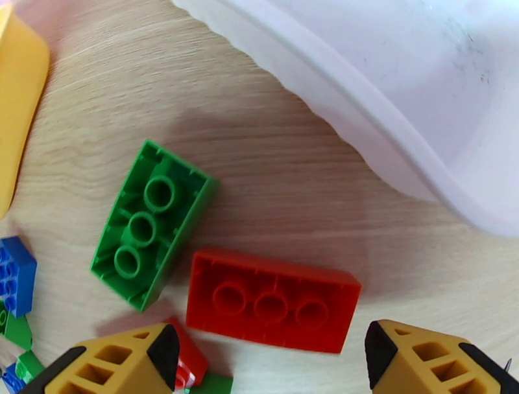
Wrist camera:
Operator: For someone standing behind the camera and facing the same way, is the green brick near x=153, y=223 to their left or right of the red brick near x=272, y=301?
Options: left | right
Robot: left
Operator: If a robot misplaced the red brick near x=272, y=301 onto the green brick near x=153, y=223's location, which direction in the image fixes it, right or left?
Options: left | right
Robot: right
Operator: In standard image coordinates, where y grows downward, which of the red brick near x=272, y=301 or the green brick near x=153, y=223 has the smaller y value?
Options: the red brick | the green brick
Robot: the green brick
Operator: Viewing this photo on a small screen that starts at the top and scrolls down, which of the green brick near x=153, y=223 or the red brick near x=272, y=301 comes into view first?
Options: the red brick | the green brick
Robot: the green brick
